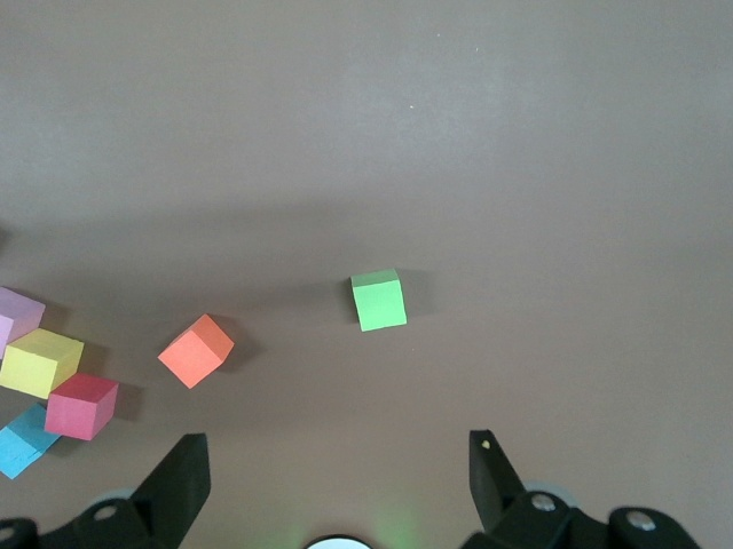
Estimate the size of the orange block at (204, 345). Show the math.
Actual span ≈ 7.9 cm
Edges: (175, 373), (221, 330)
Apparent span = √((221 - 175)² + (373 - 330)²) = 63 px
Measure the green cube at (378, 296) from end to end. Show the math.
Actual span ≈ 7.4 cm
Edges: (374, 272), (384, 327)
Apparent span = √((384 - 374)² + (327 - 272)²) = 56 px
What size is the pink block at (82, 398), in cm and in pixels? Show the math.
Actual span ≈ 8.3 cm
Edges: (74, 437), (88, 375)
Apparent span = √((88 - 74)² + (437 - 375)²) = 64 px
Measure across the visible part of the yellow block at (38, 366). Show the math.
Actual span ≈ 8.2 cm
Edges: (30, 393), (49, 332)
Apparent span = √((49 - 30)² + (393 - 332)²) = 64 px
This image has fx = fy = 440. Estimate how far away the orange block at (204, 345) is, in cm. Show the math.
Distance from the camera = focal length × actual span / apparent span = 440 × 7.9 / 63 = 55.2 cm
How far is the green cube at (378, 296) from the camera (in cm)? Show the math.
Distance from the camera = focal length × actual span / apparent span = 440 × 7.4 / 56 = 58.1 cm
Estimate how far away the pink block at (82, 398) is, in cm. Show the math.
Distance from the camera = focal length × actual span / apparent span = 440 × 8.3 / 64 = 57.1 cm
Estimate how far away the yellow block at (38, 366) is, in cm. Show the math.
Distance from the camera = focal length × actual span / apparent span = 440 × 8.2 / 64 = 56.4 cm
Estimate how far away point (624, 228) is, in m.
0.599
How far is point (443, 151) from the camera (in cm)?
56.5
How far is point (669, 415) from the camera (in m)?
0.682
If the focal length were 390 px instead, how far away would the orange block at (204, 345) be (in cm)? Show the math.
Distance from the camera = focal length × actual span / apparent span = 390 × 7.9 / 63 = 48.9 cm
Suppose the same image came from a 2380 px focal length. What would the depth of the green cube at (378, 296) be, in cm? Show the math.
Distance from the camera = focal length × actual span / apparent span = 2380 × 7.4 / 56 = 314.5 cm
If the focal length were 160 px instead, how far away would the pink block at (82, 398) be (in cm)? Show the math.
Distance from the camera = focal length × actual span / apparent span = 160 × 8.3 / 64 = 20.8 cm
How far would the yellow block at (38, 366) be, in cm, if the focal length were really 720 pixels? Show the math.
Distance from the camera = focal length × actual span / apparent span = 720 × 8.2 / 64 = 92.2 cm
